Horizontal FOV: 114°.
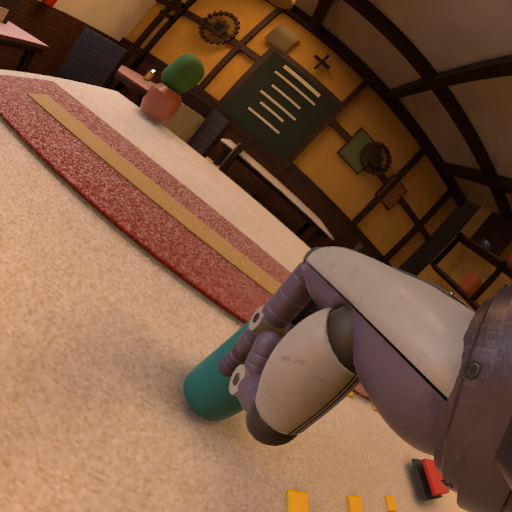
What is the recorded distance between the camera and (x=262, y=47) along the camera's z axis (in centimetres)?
304.4

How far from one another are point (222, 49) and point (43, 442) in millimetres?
4462

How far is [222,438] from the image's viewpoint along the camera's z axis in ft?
0.76

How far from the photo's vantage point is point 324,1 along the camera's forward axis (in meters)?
1.95

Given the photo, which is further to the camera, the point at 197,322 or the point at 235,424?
the point at 197,322

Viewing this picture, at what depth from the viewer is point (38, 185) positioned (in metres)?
0.28

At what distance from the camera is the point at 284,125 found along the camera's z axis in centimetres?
347.6

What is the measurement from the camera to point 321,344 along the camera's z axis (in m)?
0.08

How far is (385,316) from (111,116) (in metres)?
0.97

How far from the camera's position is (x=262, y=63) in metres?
3.08

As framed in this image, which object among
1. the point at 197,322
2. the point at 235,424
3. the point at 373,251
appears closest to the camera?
the point at 235,424

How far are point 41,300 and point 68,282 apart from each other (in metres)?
0.04

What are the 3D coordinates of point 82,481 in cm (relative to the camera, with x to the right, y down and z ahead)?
(-13.0, 16.9, 10.8)

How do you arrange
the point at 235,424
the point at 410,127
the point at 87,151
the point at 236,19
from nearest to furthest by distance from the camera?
the point at 235,424
the point at 87,151
the point at 236,19
the point at 410,127

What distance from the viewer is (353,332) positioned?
0.240 feet

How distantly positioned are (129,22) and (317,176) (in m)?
4.17

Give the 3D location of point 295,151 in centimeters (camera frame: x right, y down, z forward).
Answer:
(59.5, -157.3, 364.2)

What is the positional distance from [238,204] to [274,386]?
36.61 inches

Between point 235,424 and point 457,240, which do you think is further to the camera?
point 457,240

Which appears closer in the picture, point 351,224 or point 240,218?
point 240,218

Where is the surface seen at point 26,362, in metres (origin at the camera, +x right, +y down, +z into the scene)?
(-0.194, 0.090, 0.143)

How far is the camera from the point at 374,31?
82.16 inches

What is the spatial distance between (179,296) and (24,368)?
0.24m
